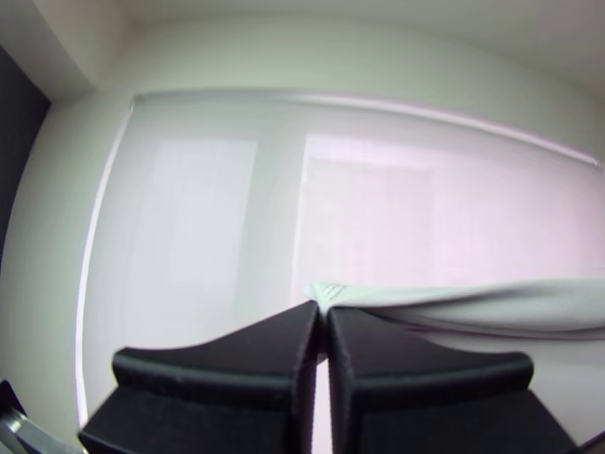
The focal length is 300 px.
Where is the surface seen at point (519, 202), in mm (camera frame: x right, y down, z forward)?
(612, -69, 696)

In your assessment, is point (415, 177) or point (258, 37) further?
point (258, 37)

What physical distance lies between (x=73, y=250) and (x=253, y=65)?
81.0cm

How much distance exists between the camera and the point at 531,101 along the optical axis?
0.781m

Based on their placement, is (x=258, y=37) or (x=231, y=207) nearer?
(x=231, y=207)

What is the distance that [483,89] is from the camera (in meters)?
0.801

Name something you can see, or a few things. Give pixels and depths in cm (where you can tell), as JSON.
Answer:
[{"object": "shirt", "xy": [535, 304]}, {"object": "white blind", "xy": [448, 205], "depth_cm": 70.9}]

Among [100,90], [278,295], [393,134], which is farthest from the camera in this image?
[100,90]

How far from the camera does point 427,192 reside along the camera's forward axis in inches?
28.38

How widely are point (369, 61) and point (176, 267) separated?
830mm

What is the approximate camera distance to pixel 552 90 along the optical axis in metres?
0.797

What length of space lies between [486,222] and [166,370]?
0.825 metres

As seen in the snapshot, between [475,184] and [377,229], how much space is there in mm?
312

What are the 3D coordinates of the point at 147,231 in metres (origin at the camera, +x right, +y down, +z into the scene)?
(-0.414, 0.013, 0.734)

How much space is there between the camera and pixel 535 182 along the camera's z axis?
70.7cm

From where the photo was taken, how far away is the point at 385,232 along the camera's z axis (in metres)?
0.702

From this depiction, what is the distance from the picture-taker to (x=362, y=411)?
39 millimetres

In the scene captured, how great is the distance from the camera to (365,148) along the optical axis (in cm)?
75.8
